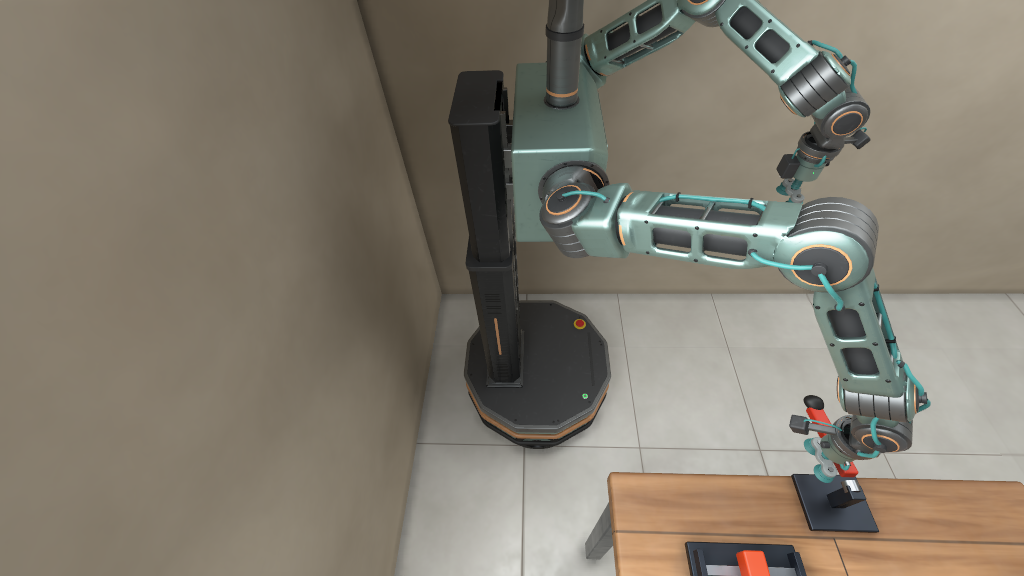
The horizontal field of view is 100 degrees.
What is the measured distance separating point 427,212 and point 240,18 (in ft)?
3.483

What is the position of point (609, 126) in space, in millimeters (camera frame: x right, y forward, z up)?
(322, 1424, 533)

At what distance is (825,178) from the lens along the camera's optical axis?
1.555 m

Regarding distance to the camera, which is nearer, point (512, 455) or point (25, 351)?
point (25, 351)

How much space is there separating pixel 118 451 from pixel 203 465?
0.144m

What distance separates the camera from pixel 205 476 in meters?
0.628

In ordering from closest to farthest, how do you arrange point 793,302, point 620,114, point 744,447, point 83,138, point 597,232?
point 83,138, point 597,232, point 620,114, point 744,447, point 793,302

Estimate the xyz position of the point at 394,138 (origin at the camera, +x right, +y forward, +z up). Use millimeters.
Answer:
(-398, 1463, 507)

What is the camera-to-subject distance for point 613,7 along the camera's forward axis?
1.151m

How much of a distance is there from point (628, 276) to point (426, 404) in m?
1.079

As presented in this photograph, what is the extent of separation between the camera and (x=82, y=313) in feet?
1.504

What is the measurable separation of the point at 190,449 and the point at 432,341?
139.0 centimetres

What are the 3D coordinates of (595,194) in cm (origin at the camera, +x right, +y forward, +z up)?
(13.1, 67.5, 14.6)

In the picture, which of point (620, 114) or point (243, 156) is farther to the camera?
point (620, 114)

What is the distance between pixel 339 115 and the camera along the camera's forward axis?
3.463 ft

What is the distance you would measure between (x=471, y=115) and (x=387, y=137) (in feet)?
2.323

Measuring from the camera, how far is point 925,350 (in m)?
1.869

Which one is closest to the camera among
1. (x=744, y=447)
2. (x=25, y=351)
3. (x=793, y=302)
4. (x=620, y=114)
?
(x=25, y=351)

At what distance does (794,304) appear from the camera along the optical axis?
2.046 meters

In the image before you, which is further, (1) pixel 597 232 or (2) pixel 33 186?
(1) pixel 597 232

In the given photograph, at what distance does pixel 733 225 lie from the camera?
1.832 feet

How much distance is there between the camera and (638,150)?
4.893 ft

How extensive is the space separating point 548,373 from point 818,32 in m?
1.308
